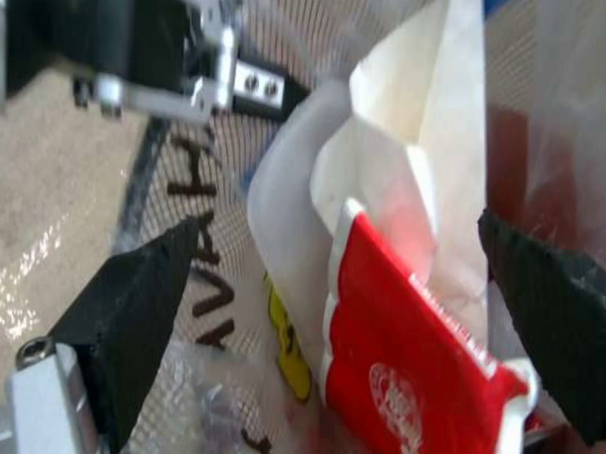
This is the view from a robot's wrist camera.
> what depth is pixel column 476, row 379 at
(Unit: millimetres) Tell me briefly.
In this image, the depth of pixel column 476, row 379 is roughly 136 millimetres.
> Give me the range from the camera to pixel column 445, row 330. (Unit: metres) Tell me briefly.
The estimated depth of pixel column 445, row 330 from the camera is 0.142 metres.
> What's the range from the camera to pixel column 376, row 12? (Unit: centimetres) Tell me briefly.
Seen from the camera, pixel column 376, row 12 lies at a depth of 17.8 centimetres.
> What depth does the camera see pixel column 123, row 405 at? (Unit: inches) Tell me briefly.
The range from the camera to pixel column 123, row 405 is 3.4 inches.
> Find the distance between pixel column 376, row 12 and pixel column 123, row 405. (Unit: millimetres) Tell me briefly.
Going straight from pixel column 376, row 12 to pixel column 123, row 405 covers 166 millimetres.
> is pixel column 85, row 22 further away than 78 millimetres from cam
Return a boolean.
true
